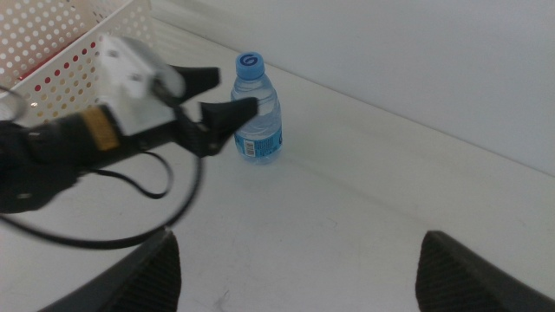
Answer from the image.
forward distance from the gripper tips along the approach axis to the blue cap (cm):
36
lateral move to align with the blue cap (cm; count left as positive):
4
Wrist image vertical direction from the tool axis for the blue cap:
up
